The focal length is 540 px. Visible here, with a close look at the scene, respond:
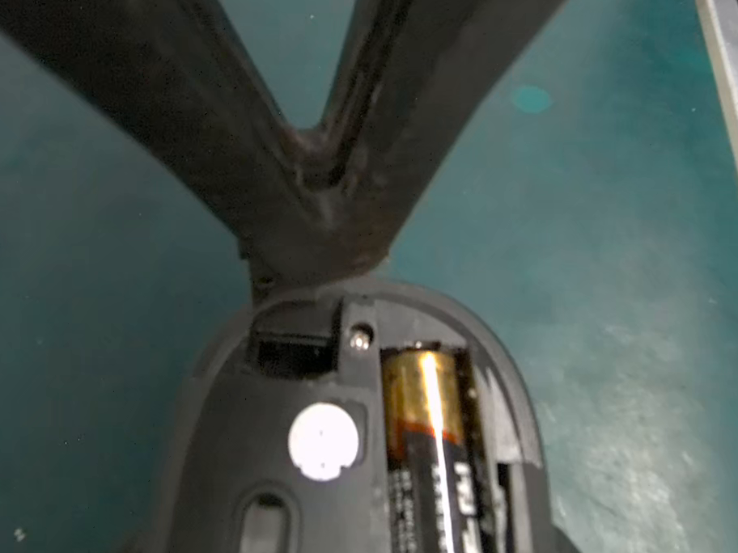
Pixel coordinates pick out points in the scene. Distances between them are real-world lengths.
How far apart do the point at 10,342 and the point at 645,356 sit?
0.138 m

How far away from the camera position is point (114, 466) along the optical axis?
0.105 m

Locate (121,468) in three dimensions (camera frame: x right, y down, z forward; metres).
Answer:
(-0.048, 0.034, 0.105)

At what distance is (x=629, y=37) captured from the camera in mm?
176

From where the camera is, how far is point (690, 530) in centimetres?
10.5

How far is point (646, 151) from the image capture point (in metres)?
0.152

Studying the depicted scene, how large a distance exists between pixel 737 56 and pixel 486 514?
169mm

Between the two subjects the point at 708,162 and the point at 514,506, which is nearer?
the point at 514,506

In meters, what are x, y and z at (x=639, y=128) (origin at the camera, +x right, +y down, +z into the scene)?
(0.076, -0.040, 0.156)

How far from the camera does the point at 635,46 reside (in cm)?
17.4

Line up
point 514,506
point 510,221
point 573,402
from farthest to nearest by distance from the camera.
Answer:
point 510,221 → point 573,402 → point 514,506

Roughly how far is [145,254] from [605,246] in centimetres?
11.1

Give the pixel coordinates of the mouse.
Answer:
(303, 536)

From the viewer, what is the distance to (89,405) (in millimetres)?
110

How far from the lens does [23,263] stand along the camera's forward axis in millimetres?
126

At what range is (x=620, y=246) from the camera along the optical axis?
0.135 metres
